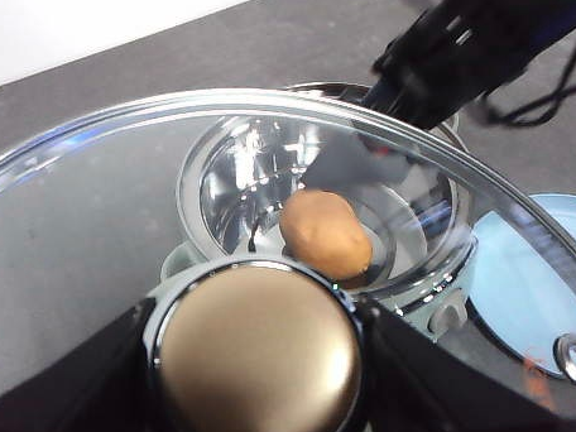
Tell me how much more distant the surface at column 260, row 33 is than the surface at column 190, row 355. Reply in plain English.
Approximately 72.2 cm.
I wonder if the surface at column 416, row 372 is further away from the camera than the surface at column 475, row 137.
no
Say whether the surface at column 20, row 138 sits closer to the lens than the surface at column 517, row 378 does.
no
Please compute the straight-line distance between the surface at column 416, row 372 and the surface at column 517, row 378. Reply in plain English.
Best guess: 44.1 cm.
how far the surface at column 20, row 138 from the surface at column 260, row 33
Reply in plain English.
I'd say 36.2 cm.
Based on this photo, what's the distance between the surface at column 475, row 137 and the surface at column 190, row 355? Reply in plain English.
About 63.4 cm.
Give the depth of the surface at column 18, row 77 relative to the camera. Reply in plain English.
Depth: 78.9 cm.
